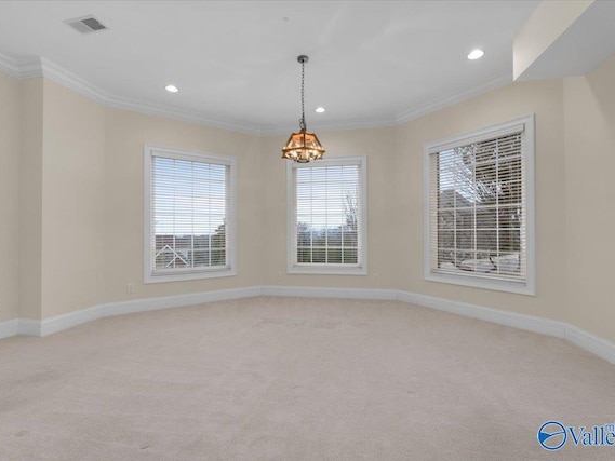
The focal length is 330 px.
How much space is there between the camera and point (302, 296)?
5.82 meters

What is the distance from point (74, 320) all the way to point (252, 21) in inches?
157

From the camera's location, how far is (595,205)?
3.24 m

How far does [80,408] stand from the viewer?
7.11ft

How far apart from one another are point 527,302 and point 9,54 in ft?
20.9

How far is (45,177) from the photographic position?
12.3 feet

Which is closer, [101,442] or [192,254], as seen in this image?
[101,442]

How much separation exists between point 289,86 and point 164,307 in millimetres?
3652

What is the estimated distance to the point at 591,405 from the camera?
2.26 metres

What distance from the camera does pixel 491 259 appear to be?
14.2ft

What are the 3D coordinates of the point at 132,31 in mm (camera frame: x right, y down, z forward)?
(-1657, -1881, 3135)

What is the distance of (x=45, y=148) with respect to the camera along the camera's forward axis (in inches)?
147

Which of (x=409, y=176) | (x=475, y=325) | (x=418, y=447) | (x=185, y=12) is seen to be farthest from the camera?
(x=409, y=176)

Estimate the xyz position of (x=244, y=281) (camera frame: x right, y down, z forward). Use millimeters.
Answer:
(-1098, 887, 5820)

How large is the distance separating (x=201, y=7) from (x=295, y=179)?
132 inches

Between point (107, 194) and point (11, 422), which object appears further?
point (107, 194)

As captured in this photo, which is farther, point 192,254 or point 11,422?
point 192,254

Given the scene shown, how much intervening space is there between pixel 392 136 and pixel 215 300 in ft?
13.2

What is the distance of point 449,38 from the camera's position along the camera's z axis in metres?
3.29

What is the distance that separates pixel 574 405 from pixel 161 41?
4565 mm

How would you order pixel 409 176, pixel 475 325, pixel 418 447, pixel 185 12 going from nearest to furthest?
pixel 418 447, pixel 185 12, pixel 475 325, pixel 409 176

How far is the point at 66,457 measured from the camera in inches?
66.8

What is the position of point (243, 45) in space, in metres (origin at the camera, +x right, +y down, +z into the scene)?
(-0.65, -1.87, 3.36)
